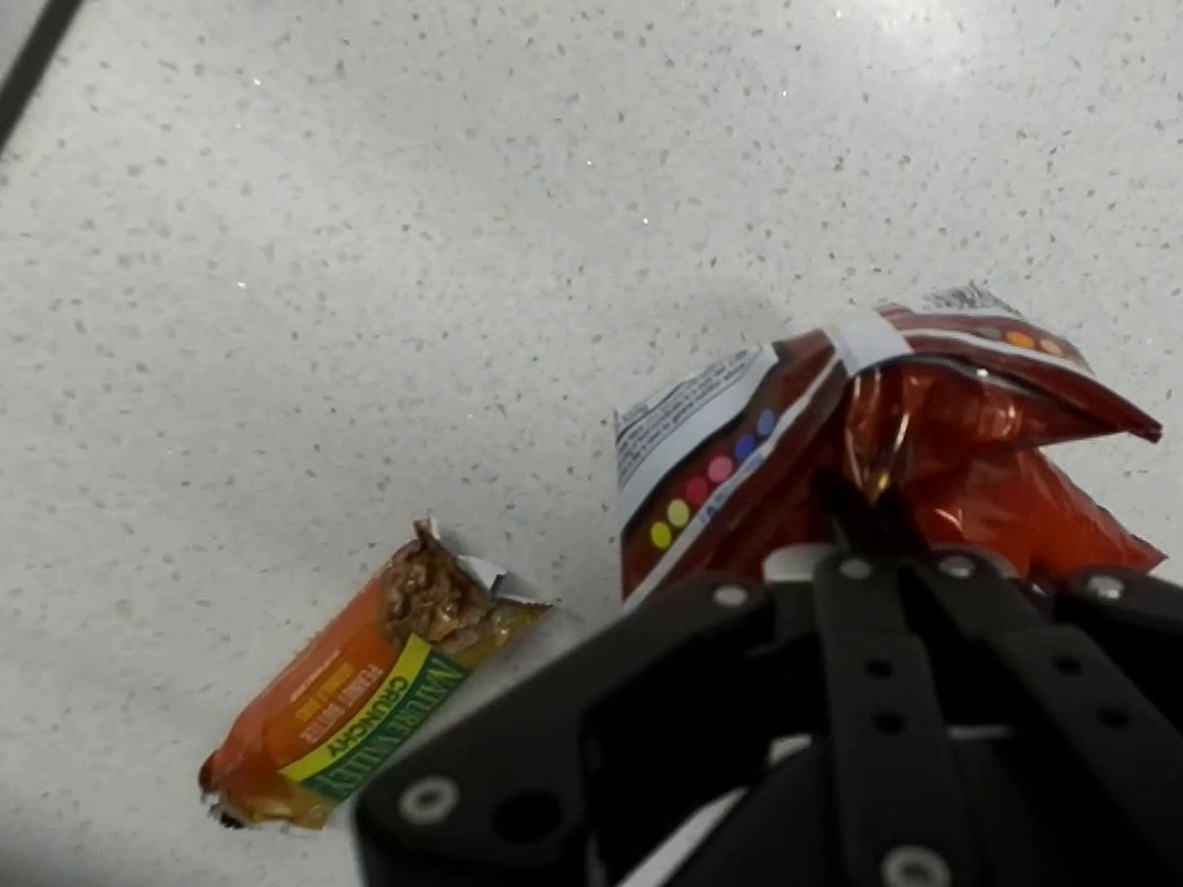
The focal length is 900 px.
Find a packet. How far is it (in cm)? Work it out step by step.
Position in the image: (357, 691)
Edge pixels: (241, 827), (484, 562)
Size in the image = √((484 - 241)² + (827 - 562)²) = 360 px
Physical size ≈ 12.0 cm
Depth = focal length × physical size / size in the image = 900 × 12.0 / 360 = 30.0 cm
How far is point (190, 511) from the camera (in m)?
0.278
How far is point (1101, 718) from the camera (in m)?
0.088
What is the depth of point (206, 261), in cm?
25.5
